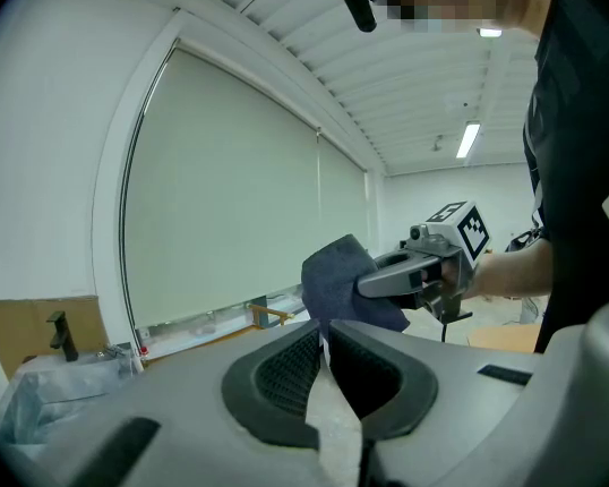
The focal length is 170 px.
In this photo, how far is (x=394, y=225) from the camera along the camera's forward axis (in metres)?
3.788

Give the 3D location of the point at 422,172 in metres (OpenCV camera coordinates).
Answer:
(2.810, -1.712, 3.351)

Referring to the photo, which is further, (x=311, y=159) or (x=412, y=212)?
(x=412, y=212)

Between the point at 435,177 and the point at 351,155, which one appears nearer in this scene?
the point at 351,155

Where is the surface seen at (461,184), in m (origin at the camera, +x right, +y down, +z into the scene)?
(3.541, -1.363, 2.848)

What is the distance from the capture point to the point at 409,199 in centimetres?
357.9

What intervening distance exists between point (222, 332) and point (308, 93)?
2.440m

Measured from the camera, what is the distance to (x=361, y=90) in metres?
1.509

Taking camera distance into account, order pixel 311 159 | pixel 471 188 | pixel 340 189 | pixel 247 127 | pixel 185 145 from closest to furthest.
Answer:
pixel 185 145, pixel 247 127, pixel 311 159, pixel 340 189, pixel 471 188

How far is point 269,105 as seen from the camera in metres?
1.370

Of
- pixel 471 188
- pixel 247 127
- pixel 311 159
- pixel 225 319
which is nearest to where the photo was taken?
pixel 247 127

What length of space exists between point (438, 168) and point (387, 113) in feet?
7.227

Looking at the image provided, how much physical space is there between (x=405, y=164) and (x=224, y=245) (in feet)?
12.564

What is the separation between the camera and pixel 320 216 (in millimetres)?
1981

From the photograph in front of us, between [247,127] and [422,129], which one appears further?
[422,129]

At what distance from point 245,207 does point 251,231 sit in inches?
7.39

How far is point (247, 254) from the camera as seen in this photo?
1268 mm

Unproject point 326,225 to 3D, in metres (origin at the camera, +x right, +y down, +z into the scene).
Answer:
(0.269, -0.216, 2.071)

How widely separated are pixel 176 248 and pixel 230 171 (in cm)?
64.2

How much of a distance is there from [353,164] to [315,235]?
170.3 cm

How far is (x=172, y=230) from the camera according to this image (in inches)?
34.71

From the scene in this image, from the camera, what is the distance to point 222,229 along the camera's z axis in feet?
3.685

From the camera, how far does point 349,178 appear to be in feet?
8.478
